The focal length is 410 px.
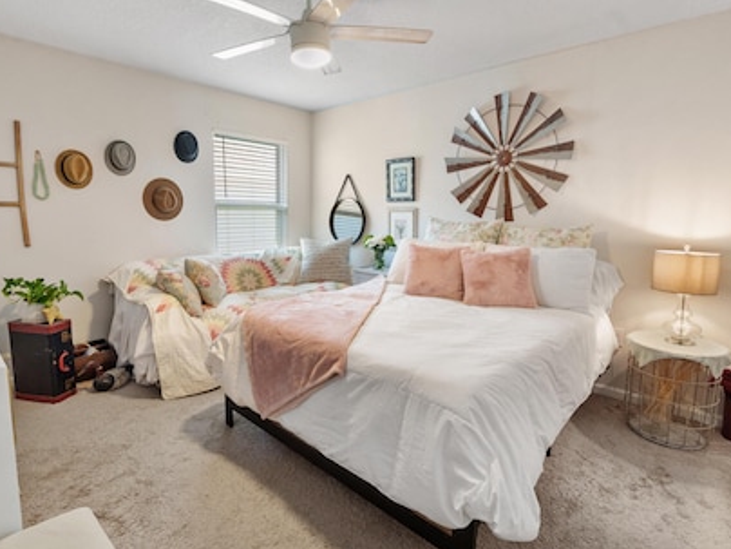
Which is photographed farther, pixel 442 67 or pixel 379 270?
pixel 379 270

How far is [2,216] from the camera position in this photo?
2.78 meters

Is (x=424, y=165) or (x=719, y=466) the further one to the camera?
(x=424, y=165)

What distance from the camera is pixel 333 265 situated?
13.5ft

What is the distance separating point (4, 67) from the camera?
8.76ft

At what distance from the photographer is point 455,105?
3541 millimetres

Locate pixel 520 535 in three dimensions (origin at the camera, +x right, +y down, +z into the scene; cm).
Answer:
(47, 80, 133)

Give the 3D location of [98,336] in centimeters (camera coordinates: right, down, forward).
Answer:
(-221, 49, 333)

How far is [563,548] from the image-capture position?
5.44ft

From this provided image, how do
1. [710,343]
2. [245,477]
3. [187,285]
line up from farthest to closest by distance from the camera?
1. [187,285]
2. [710,343]
3. [245,477]

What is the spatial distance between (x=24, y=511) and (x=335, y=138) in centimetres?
392

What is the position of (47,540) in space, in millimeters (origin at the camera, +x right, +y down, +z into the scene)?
(-730, 604, 943)

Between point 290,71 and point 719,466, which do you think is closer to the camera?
point 719,466

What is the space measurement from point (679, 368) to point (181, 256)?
386cm

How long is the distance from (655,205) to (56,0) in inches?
151

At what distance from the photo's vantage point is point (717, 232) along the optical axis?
8.36 feet

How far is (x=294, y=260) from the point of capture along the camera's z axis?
13.4 feet

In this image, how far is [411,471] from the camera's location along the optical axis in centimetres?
143

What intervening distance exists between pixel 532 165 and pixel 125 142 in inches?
130

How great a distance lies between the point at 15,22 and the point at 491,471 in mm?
3610

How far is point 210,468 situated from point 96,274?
2099 mm

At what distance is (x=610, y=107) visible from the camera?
283 centimetres

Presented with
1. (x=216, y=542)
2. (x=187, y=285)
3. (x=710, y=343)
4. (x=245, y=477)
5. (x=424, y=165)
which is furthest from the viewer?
(x=424, y=165)
